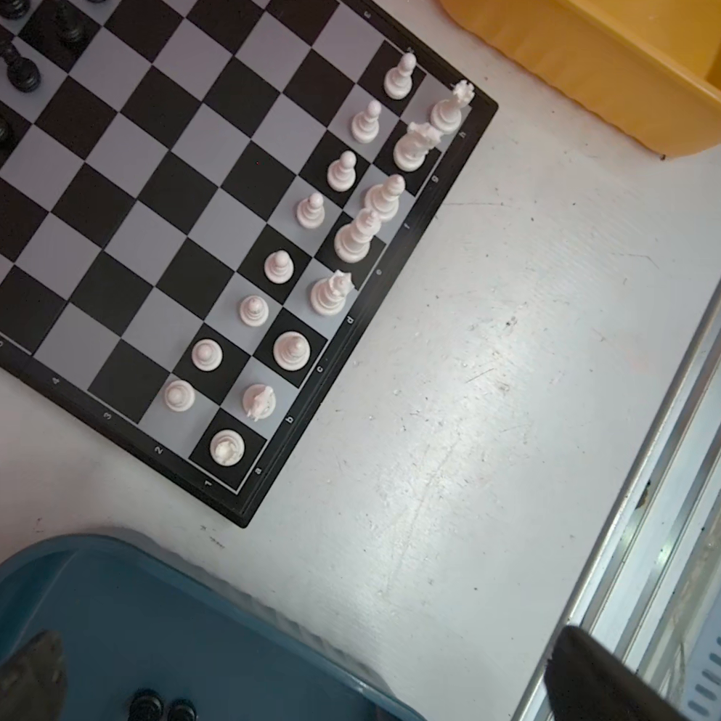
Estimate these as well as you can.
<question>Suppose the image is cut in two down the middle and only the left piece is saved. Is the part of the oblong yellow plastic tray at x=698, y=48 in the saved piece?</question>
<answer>no</answer>
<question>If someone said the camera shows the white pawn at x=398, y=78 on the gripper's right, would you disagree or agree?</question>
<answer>agree</answer>
